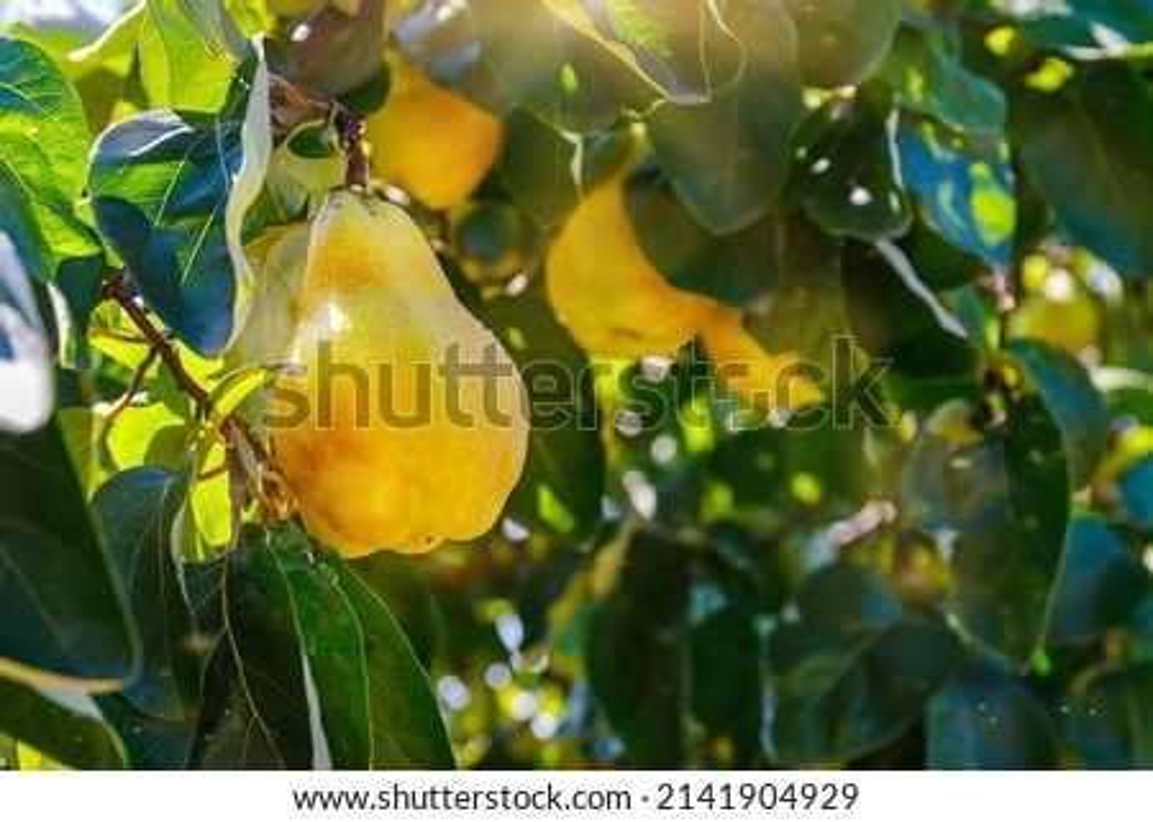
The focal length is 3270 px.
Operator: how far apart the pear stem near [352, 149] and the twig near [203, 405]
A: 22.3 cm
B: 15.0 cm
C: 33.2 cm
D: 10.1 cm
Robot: D: 10.1 cm
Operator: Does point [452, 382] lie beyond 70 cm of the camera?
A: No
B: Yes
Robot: B: Yes
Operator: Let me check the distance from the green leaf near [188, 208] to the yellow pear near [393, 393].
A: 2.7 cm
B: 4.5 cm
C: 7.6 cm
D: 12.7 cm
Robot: C: 7.6 cm
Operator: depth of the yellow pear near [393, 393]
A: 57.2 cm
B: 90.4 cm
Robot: B: 90.4 cm
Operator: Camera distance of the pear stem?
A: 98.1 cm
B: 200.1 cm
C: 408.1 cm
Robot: A: 98.1 cm
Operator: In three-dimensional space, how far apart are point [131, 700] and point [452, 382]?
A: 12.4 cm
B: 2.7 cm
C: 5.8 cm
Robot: A: 12.4 cm
